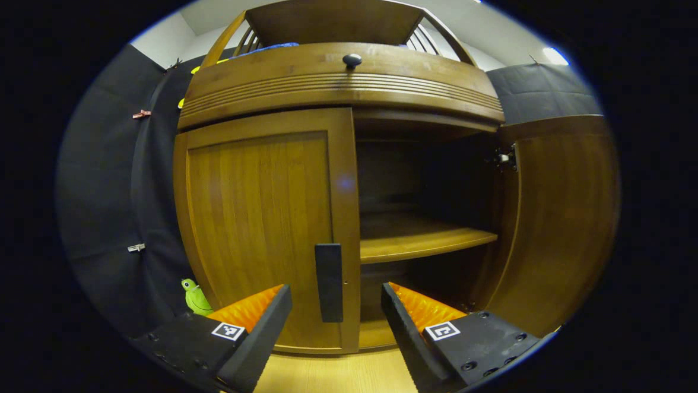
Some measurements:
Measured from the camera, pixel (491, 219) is 0.28 meters away.
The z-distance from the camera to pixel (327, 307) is 0.21 meters.
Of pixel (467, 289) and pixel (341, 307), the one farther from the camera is pixel (467, 289).
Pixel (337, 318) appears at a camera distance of 0.22 meters.
